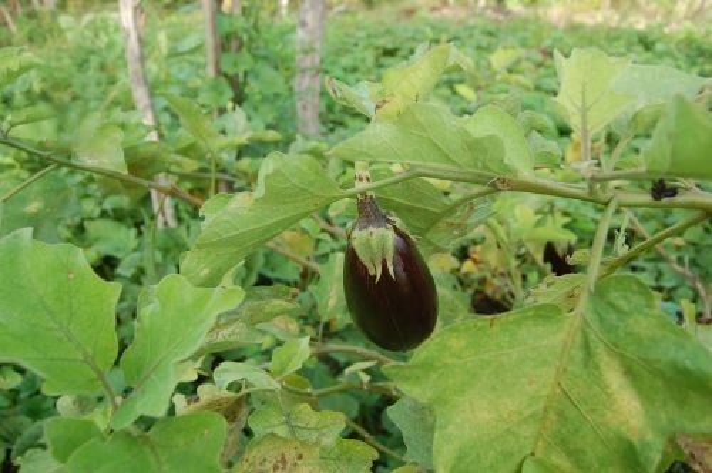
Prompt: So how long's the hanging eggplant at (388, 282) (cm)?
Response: About 13.1 cm, I think.

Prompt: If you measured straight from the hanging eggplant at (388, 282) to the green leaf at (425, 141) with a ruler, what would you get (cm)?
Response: Somewhere around 19.5 cm.

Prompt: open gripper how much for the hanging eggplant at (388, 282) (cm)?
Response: Close to 6.9 cm.

